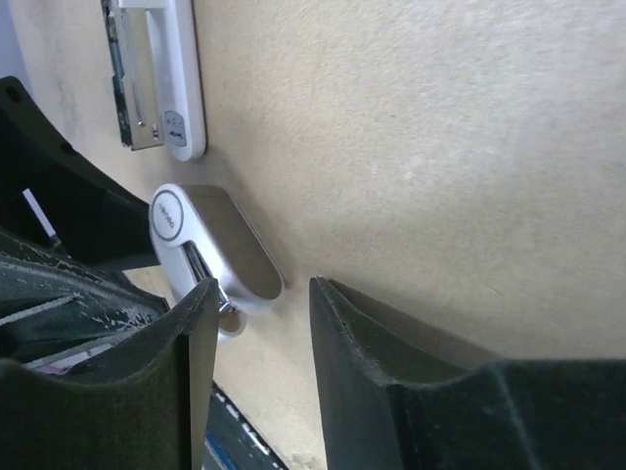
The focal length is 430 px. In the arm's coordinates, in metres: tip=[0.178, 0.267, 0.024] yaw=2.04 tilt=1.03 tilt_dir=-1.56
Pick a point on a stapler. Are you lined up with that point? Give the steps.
Stapler: at (204, 240)
Going straight down, the gripper lands at: (303, 270)
Offset right in the image: about -0.027 m
Offset up in the image: about 0.008 m
Image right, in the arm's axes = (cos(yaw), sin(yaw)) = (cos(2.04), sin(2.04)) = (-0.452, 0.892)
Image up, in the arm's axes = (-sin(yaw), cos(yaw)) = (-0.892, -0.452)
Move = offset right * image right + offset up * image up = -0.027 * (-0.452, 0.892) + 0.008 * (-0.892, -0.452) = (0.005, -0.028) m
New position = tip + move = (0.178, 0.267) + (0.005, -0.028) = (0.183, 0.239) m
Length of the move = sqrt(0.005^2 + (-0.028)^2) = 0.028 m
Lined up (within 0.02 m)? 0.028 >= 0.02, so no
